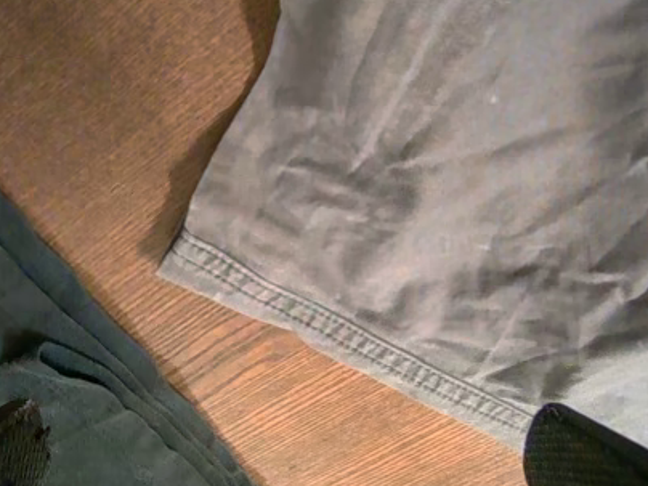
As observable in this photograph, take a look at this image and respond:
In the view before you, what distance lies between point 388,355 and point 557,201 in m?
0.086

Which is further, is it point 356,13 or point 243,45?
point 243,45

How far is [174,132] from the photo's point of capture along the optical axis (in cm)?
18.3

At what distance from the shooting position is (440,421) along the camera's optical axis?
9.36 inches

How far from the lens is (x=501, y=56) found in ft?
0.454

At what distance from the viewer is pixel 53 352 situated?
21.2 cm

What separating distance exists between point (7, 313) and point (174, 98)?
0.376 feet

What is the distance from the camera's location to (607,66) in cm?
14.4

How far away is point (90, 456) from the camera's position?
0.756ft

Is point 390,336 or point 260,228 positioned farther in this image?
point 390,336

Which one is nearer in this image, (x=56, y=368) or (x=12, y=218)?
(x=12, y=218)

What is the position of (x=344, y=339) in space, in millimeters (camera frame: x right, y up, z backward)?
(8, -38, -207)

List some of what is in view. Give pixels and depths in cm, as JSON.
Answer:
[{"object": "grey garment", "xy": [501, 161], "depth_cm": 16.2}]

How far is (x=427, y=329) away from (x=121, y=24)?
0.157 m

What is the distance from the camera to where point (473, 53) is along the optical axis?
0.448 ft

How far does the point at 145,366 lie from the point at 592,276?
0.174 meters

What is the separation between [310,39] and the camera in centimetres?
15.0

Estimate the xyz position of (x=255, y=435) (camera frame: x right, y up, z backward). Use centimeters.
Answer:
(-3.1, -8.8, -23.5)
